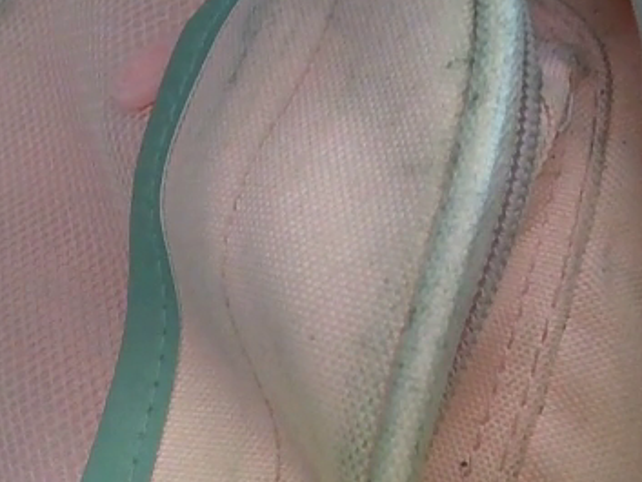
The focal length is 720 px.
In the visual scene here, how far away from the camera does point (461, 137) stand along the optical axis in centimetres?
8.1

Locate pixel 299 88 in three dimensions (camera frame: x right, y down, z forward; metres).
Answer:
(-0.003, -0.020, 0.096)

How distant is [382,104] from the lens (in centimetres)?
8.8

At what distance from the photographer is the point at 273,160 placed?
0.310 ft

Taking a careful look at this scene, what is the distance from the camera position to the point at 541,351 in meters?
0.092

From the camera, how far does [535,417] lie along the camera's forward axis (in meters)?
0.091

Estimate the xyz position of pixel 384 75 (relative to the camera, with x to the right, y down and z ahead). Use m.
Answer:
(0.008, -0.020, 0.090)

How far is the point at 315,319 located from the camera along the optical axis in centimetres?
8.5

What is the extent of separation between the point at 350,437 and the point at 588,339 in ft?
0.117

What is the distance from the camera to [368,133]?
0.290 feet

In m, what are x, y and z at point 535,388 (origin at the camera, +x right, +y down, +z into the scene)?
(0.028, 0.019, 0.092)

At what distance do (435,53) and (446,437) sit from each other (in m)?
0.048

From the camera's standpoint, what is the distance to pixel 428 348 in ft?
0.252

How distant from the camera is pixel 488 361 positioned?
0.300 feet
